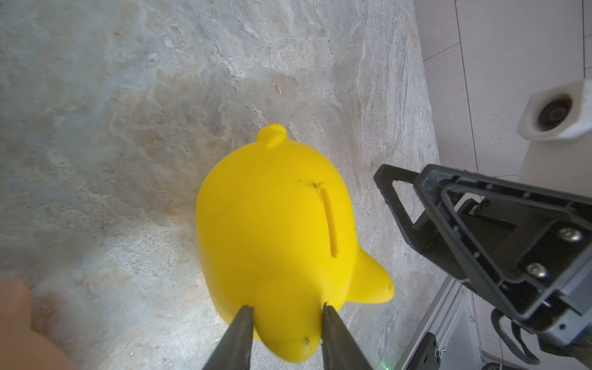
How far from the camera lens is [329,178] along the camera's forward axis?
4.46 inches

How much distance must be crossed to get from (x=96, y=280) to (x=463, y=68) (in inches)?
22.72

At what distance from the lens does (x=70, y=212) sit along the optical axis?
0.119 metres

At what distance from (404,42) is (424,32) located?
0.112 meters

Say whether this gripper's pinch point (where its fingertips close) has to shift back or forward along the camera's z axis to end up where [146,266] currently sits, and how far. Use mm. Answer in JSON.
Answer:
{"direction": "forward", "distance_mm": 44}

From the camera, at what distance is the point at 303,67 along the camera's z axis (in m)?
0.217

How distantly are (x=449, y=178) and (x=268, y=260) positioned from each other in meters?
0.125

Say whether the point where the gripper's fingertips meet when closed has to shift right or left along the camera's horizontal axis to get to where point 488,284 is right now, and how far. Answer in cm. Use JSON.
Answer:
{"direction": "right", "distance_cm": 12.6}

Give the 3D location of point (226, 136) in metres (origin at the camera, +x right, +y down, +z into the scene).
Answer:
(-0.050, -0.044, 0.171)

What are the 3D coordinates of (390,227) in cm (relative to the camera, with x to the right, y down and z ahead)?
(15.4, 4.7, 30.8)

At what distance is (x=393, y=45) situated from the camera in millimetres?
321

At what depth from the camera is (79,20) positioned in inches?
4.76

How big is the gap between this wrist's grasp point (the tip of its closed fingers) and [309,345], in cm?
1.7

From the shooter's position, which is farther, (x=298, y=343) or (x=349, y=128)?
(x=349, y=128)

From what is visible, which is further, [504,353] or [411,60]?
[504,353]

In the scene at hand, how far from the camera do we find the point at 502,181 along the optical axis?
122mm

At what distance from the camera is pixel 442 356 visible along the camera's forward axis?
0.390 metres

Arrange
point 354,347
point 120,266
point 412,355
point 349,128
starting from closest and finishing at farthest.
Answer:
point 354,347 → point 120,266 → point 349,128 → point 412,355

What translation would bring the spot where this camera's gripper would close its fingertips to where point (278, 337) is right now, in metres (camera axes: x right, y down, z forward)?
(-0.003, 0.003, -0.013)

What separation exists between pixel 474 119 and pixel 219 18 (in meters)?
0.473

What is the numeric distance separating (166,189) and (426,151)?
1.416 ft

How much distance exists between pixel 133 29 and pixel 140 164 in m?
0.083

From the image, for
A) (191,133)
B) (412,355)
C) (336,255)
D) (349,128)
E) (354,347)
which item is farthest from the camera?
(412,355)

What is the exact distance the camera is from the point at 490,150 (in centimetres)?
39.5

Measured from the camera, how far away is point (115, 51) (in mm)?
131

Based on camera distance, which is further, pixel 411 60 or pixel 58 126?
pixel 411 60

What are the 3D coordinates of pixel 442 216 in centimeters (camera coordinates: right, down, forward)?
(10.1, 1.4, 13.4)
